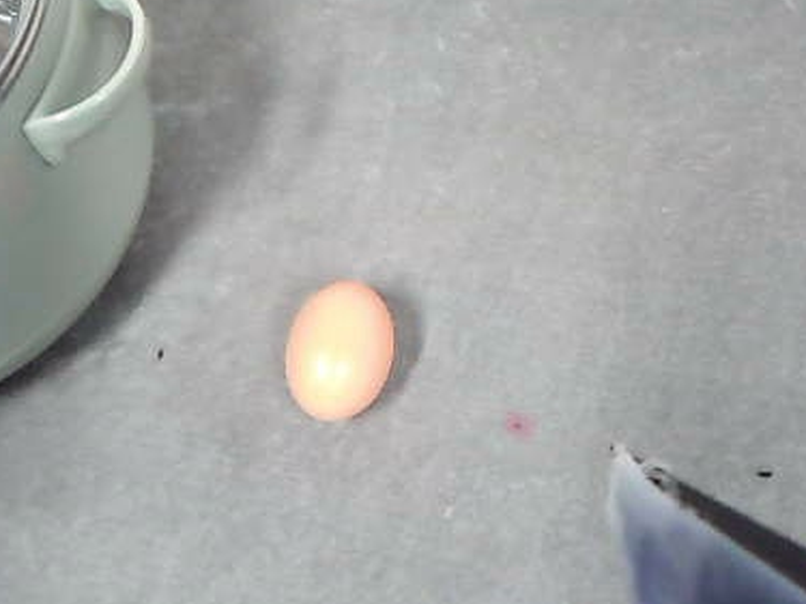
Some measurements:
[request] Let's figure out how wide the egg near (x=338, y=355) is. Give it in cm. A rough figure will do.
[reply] approx. 4 cm
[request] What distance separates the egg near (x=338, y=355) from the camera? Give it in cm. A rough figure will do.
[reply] approx. 37 cm
